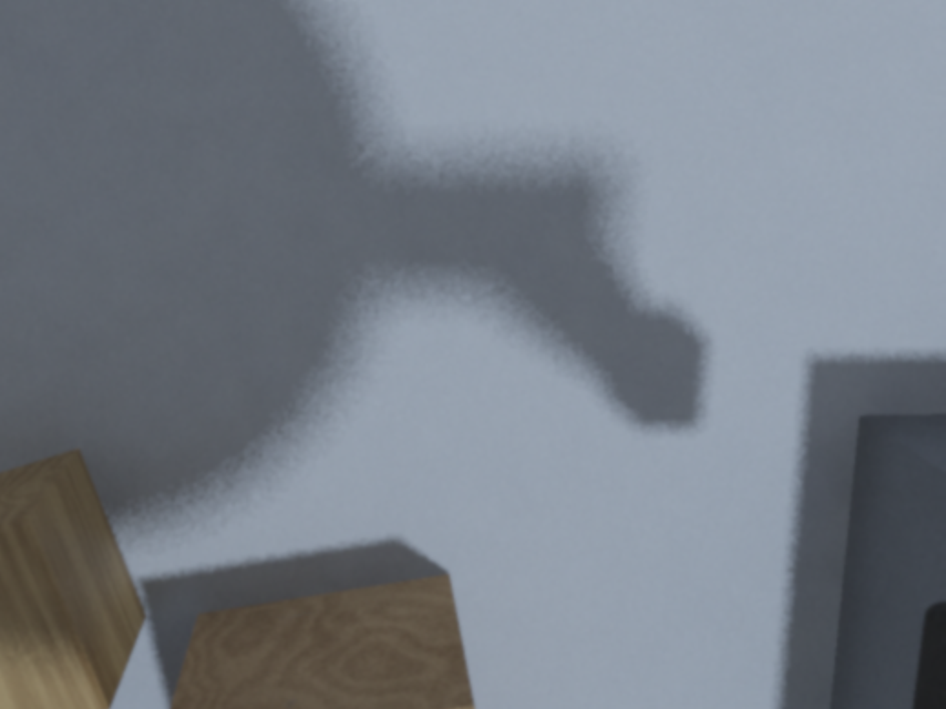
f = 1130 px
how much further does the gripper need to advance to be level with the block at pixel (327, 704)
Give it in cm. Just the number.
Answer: 2.8
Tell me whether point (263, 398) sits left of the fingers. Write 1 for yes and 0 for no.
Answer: 1
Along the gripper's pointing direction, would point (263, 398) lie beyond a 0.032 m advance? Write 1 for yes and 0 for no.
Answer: 1
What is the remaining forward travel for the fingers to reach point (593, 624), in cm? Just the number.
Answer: 6.1
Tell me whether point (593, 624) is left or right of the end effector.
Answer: right
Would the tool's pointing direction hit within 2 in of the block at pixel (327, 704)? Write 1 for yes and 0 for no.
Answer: 1
